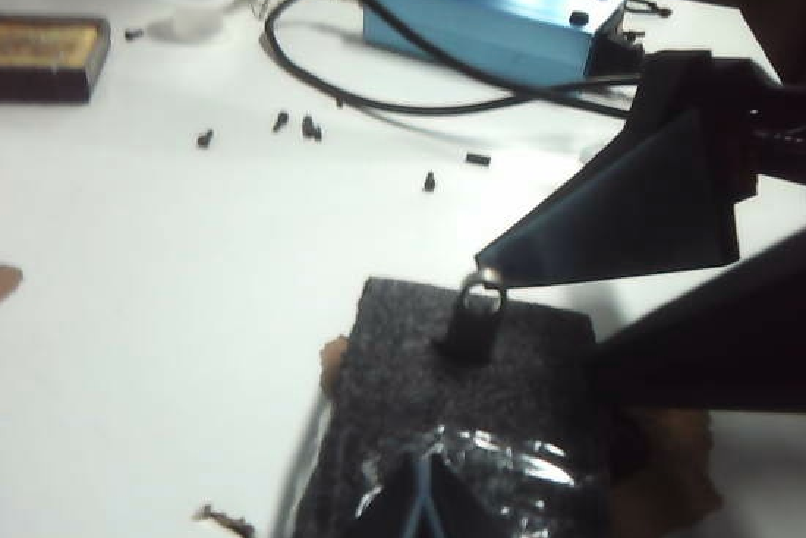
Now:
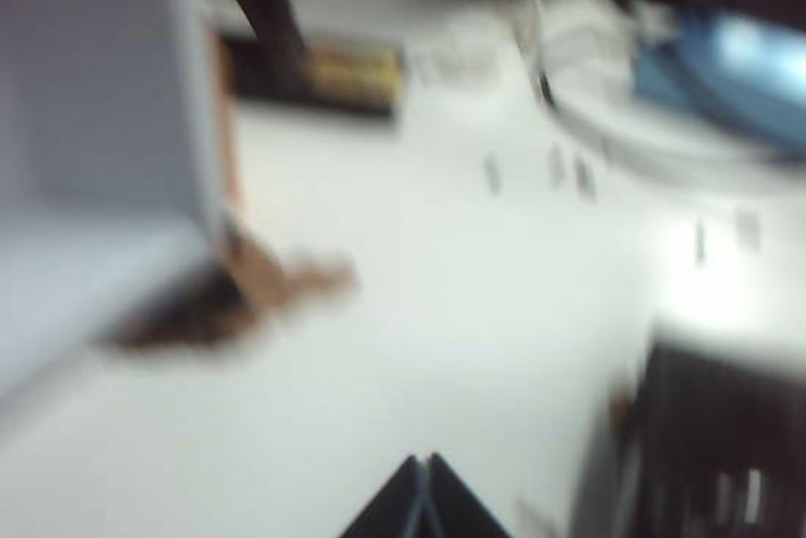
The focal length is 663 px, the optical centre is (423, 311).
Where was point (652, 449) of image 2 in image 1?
[341, 394]
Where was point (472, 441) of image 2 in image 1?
[171, 433]
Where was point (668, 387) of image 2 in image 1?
[366, 326]
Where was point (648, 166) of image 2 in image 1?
[381, 114]
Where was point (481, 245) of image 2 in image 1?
[191, 215]
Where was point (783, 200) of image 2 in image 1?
[512, 131]
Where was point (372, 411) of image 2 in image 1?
[41, 424]
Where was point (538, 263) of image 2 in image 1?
[259, 225]
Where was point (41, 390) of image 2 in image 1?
out of view
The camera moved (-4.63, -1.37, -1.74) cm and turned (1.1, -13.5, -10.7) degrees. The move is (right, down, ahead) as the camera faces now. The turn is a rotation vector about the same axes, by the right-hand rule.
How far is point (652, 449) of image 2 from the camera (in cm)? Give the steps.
Same point in image 1: (341, 394)
Lens distortion: small
Corrected for the turn = (341, 394) rotated by (-1.1, 13.5, 10.7) degrees = (482, 405)
Shift in x = 482 − 652 = -170 px
Pixels from centre = 482 − 423 = 59 px
Depth = (focal length × move right − pixels from centre × move ahead) / shift = (663 × (-4.63) − 59 × (-1.74)) / (-170) = (-3069.69 − (-102.66)) / (-170) = -2967.03 / (-170) = 17.5 cm
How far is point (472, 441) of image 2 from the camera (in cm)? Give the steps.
Same point in image 1: (171, 433)
Lens distortion: small
Corrected for the turn = (171, 433) rotated by (-1.1, 13.5, 10.7) degrees = (319, 406)
Shift in x = 319 − 472 = -153 px
Pixels from centre = 319 − 423 = -104 px
Depth = (focal length × move right − pixels from centre × move ahead) / shift = (663 × (-4.63) − (-104) × (-1.74)) / (-153) = (-3069.69 − 180.96) / (-153) = -3250.65 / (-153) = 21.2 cm
